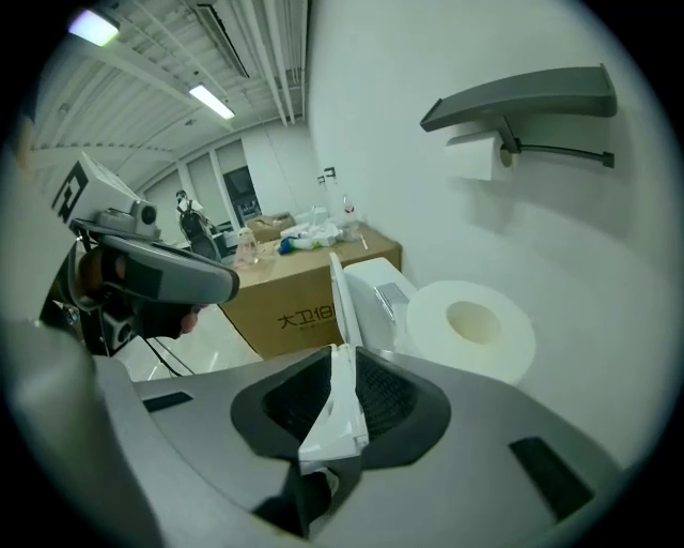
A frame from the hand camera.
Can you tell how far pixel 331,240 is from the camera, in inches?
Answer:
31.4in
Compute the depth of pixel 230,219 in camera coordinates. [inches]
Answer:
137.5in
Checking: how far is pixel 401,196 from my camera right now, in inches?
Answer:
20.6in
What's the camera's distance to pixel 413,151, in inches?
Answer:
14.6in
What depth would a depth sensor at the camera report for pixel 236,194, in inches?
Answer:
130.9in
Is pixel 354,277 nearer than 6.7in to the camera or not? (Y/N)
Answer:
N
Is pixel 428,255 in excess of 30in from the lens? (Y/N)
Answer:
N
